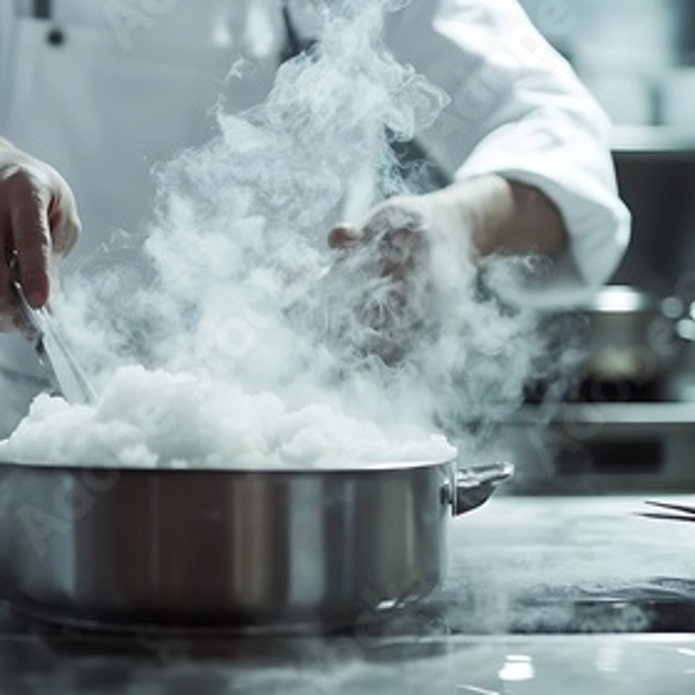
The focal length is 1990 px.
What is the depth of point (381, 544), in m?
1.170
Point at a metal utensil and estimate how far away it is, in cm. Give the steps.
Pixel: (55, 353)
Endpoints: (16, 284), (85, 403)
Size in pixels = sqrt((85 - 16)**2 + (403 - 284)**2) = 138 px
Physical size ~ 9.7 cm
Depth = focal length * physical size / size in pixels = 1990 * 9.7 / 138 = 139.9 cm
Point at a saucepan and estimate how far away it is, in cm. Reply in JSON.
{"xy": [207, 539], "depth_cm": 113.1}
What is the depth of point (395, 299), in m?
1.567
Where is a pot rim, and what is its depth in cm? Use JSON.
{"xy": [217, 472], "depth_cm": 112.6}
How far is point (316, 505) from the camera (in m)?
1.142
